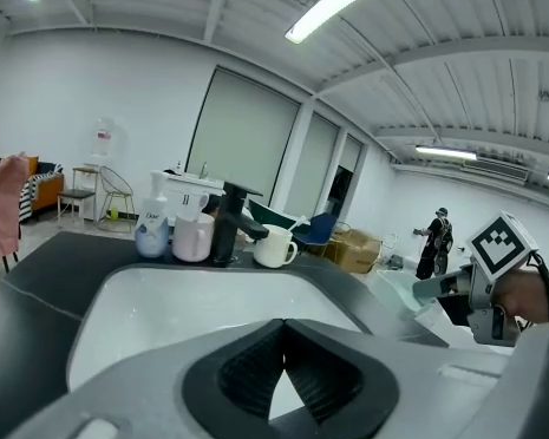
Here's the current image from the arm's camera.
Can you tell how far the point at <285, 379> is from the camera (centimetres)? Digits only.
16.6
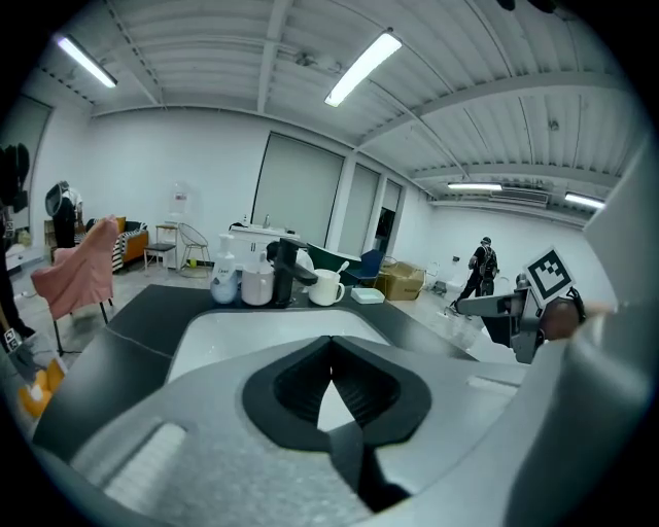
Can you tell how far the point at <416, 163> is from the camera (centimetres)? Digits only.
292.4
